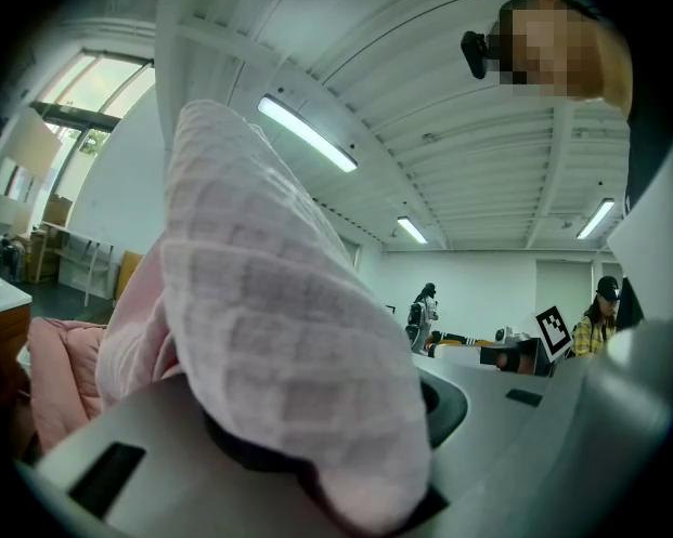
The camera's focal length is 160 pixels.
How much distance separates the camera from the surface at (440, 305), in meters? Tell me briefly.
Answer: Looks like 3.82 m.
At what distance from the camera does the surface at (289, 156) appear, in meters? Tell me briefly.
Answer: Around 2.24 m.
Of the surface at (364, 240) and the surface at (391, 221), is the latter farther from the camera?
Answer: no
